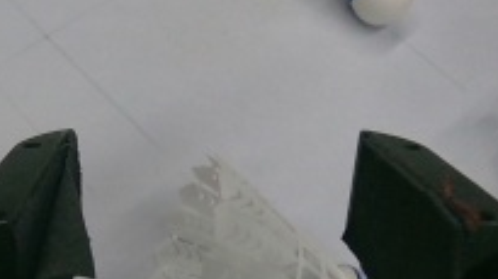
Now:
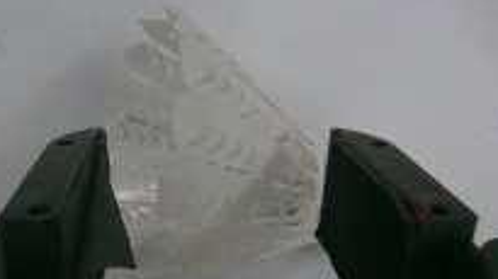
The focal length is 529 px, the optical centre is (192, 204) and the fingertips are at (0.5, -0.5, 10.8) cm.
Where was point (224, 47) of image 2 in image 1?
[250, 181]
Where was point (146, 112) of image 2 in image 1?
[194, 235]
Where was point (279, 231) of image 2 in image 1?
out of view
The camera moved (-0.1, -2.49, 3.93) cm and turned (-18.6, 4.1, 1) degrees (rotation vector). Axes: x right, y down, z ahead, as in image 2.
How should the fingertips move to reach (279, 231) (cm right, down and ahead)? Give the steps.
Match in image 1: out of view, so can't triangulate
Estimated depth ≈ 12.2 cm
Right of the camera = (x - centre x) * depth / focal length = (279 - 192) * 12.2 / 529 = 2.0 cm
Down from the camera = (y - centre y) * depth / focal length = (231 - 204) * 12.2 / 529 = 0.6 cm
Offset = (right, down, depth) - fingertips = (2.0, 0.6, 12.2) - (0.5, -0.5, 10.8) = (1.5, 1.1, 1.4) cm
Would closing now pinch that exact spot? maybe
